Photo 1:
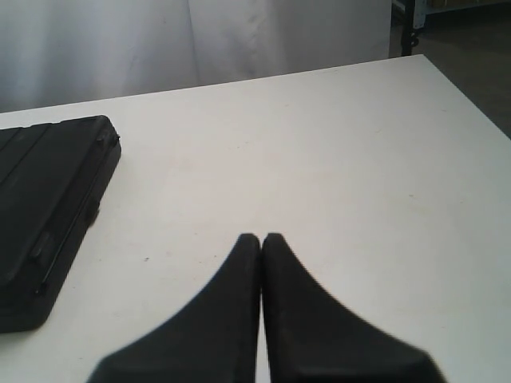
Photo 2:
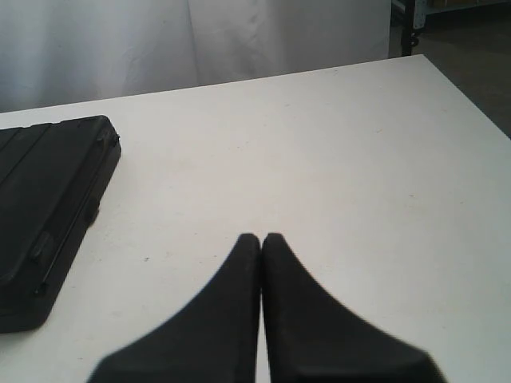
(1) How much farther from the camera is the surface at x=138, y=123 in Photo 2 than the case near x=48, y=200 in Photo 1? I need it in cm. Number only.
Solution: 22.7
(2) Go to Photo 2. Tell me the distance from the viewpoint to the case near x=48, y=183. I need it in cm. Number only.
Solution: 37.5
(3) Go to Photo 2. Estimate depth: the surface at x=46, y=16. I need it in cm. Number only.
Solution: 74.5
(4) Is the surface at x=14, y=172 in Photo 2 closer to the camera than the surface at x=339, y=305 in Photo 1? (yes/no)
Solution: no
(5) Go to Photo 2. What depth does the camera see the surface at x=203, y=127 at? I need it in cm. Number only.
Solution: 54.9
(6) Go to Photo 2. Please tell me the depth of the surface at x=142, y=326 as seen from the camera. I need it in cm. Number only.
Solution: 30.7
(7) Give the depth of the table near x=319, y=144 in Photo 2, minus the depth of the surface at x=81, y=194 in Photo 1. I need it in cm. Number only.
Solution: 9.1
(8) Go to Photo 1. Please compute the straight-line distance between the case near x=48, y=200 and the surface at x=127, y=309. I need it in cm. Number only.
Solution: 12.3
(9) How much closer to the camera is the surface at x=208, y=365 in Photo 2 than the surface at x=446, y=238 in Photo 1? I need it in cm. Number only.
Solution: 28.5
